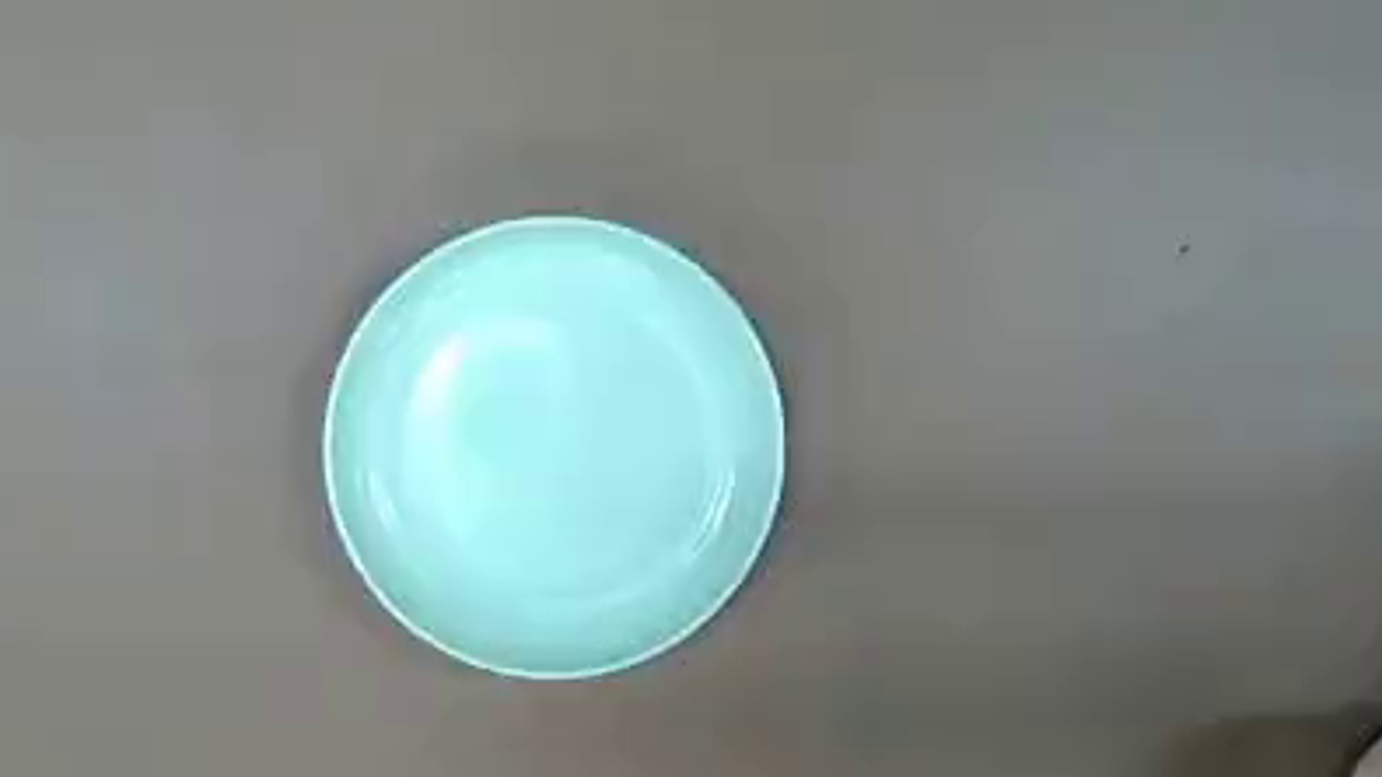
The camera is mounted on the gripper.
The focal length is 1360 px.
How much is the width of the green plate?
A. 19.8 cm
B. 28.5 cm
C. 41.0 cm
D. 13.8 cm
A

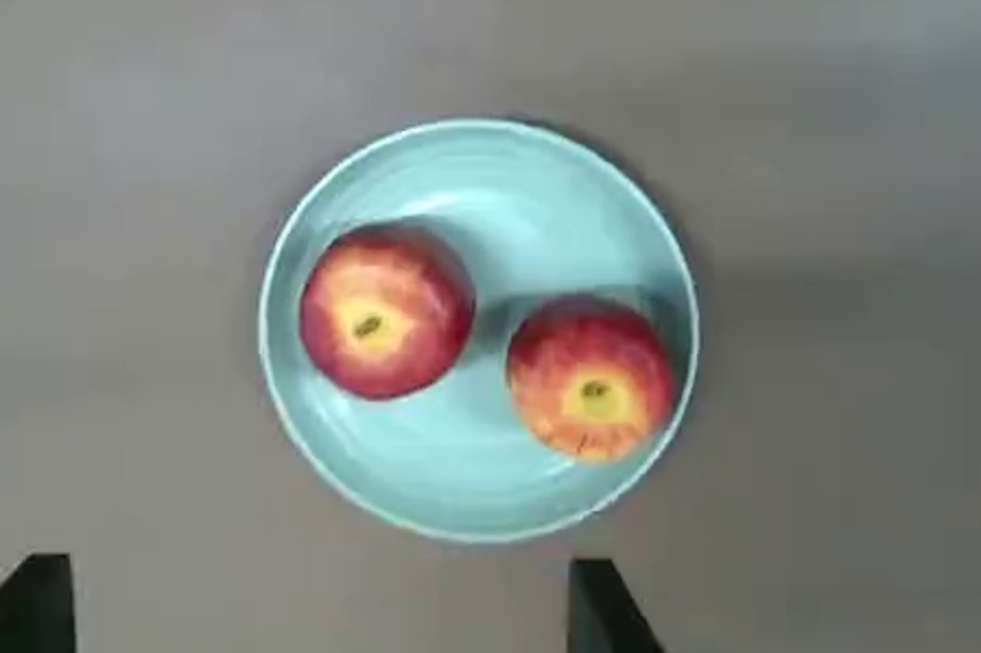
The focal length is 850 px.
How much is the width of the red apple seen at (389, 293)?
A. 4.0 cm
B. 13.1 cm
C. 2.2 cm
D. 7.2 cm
D

